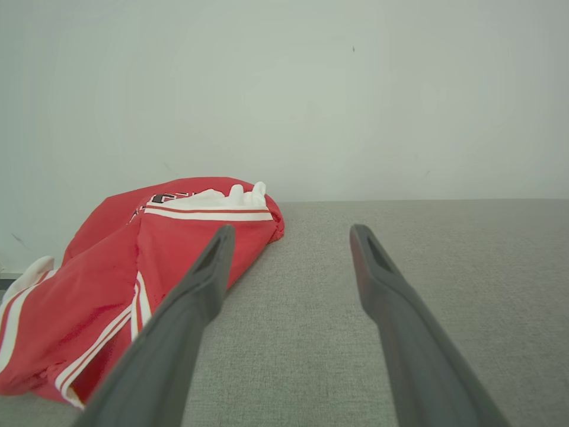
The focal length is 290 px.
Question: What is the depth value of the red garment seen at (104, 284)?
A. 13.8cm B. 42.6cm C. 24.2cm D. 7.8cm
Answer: C

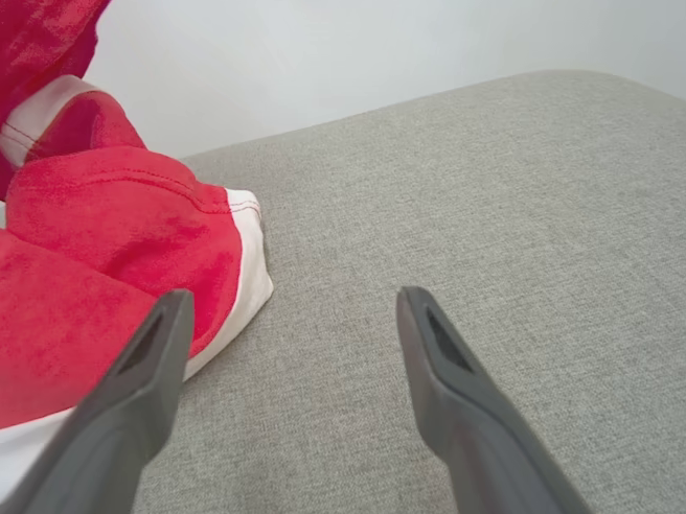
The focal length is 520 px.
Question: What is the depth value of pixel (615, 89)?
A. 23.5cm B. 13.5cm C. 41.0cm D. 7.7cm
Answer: C

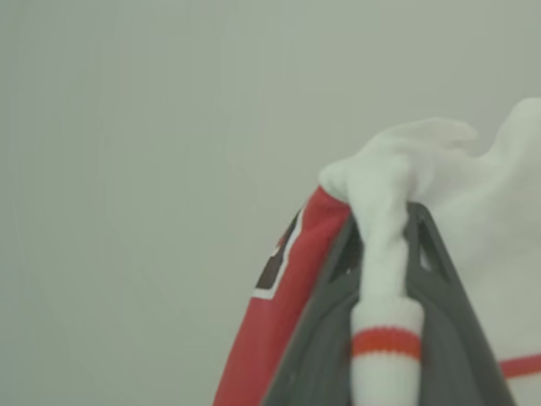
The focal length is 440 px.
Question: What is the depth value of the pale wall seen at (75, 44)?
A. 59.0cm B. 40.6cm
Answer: B

